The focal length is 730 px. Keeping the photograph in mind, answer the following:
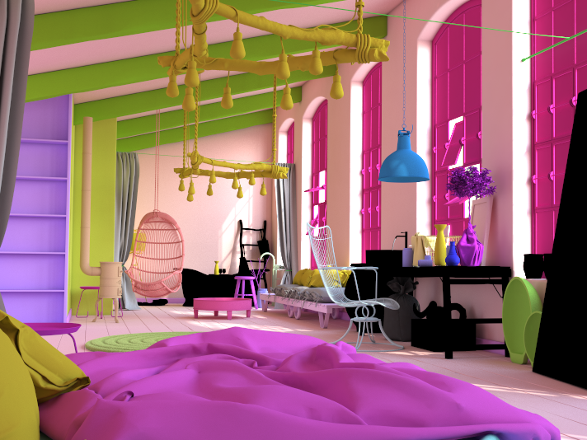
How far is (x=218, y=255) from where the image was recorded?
15.2 meters

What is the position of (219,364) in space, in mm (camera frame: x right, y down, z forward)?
(-278, 546, 2753)

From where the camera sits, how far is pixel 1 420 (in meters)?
1.80

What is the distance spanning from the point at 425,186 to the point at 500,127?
1898mm

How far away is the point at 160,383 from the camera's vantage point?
2.52 m

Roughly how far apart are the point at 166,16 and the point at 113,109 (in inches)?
160

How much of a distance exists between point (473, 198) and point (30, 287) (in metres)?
9.77

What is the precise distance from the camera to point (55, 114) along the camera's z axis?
9480 mm

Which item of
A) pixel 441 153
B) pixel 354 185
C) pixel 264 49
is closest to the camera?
pixel 441 153

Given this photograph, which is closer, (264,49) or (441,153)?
(441,153)

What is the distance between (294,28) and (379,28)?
15.9ft

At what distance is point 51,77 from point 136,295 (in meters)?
6.98

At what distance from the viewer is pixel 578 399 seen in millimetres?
4464

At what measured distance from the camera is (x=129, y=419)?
77.1 inches

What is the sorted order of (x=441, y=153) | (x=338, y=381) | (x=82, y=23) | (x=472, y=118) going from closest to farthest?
1. (x=338, y=381)
2. (x=82, y=23)
3. (x=472, y=118)
4. (x=441, y=153)

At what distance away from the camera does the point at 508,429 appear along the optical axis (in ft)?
7.92

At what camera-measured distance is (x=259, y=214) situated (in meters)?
15.5

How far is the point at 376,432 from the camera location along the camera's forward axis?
2.17m

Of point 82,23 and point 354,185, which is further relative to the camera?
point 354,185

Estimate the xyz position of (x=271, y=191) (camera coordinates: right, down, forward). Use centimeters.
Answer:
(-46, -60, 1558)

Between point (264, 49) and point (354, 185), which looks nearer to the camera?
point (264, 49)

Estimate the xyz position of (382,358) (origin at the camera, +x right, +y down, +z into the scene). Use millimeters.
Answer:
(779, 1213, 6391)

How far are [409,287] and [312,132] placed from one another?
6.14m
